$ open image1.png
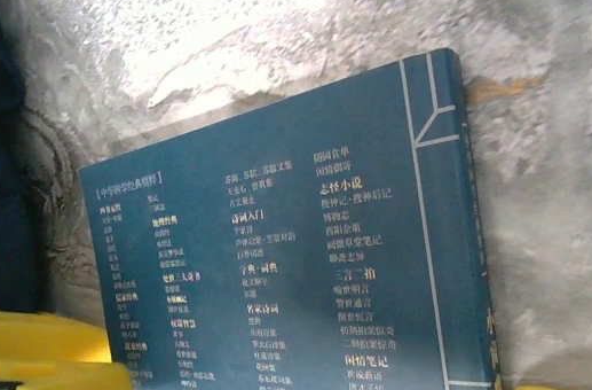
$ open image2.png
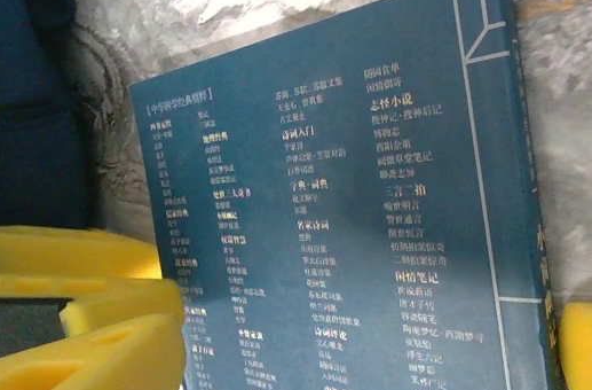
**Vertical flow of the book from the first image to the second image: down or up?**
up

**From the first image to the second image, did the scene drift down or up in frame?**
up

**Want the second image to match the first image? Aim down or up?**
up

